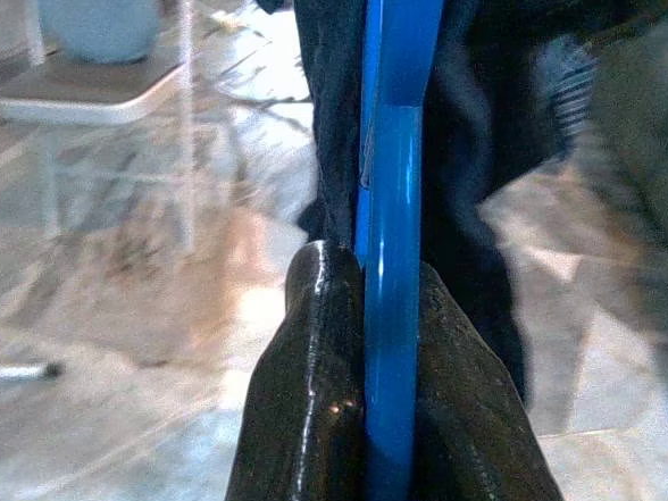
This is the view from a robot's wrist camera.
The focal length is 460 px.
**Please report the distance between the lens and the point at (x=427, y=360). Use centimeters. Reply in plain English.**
The point at (x=427, y=360) sits 6.3 cm from the camera.

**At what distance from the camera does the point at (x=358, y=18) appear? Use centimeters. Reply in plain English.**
In this image, the depth of the point at (x=358, y=18) is roughly 11.0 cm.

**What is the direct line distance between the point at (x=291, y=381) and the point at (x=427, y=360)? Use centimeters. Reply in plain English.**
In the real scene, the point at (x=291, y=381) and the point at (x=427, y=360) are separated by 1.9 cm, point to point.

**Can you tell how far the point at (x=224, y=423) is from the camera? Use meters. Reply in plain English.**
The point at (x=224, y=423) has a depth from the camera of 0.831 m.

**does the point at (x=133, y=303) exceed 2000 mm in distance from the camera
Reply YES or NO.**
NO.

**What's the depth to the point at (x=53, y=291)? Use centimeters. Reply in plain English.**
The distance between the lens and the point at (x=53, y=291) is 105.0 cm.

